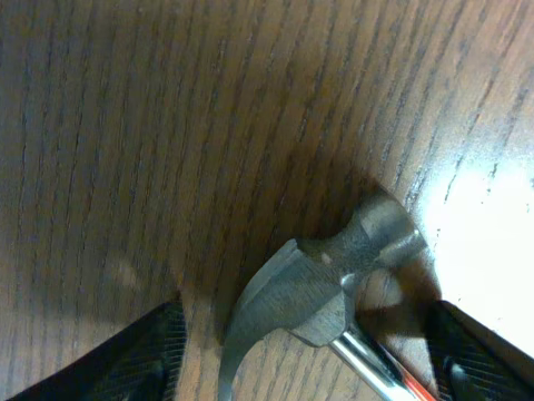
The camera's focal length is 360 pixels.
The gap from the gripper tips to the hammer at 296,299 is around 0.023 m.
